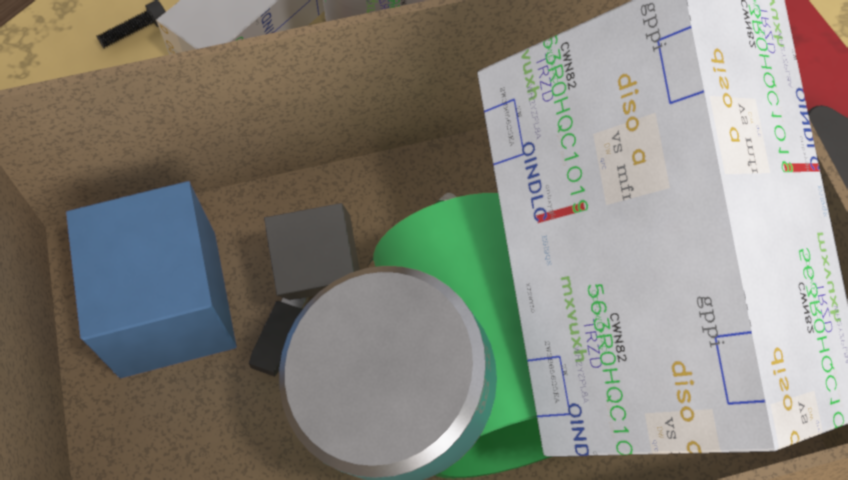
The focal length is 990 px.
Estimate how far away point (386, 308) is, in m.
0.396
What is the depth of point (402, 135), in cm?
57.4
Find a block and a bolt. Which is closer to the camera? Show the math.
Block: at (149, 280), depth ~ 48.0 cm
Bolt: at (132, 24), depth ~ 62.0 cm
Comparison: 48.0 < 62.0
Answer: block
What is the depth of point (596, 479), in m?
0.493
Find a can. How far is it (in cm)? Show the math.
Location: (387, 375)
Opposite edges: (279, 373), (496, 373)
Apparent span = 496 - 279 = 217 px
Actual span ~ 8.7 cm
Distance = focal length * actual span / apparent span = 990 * 8.7 / 217 = 39.7 cm
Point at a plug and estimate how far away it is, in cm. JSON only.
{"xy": [275, 336], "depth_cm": 52.0}
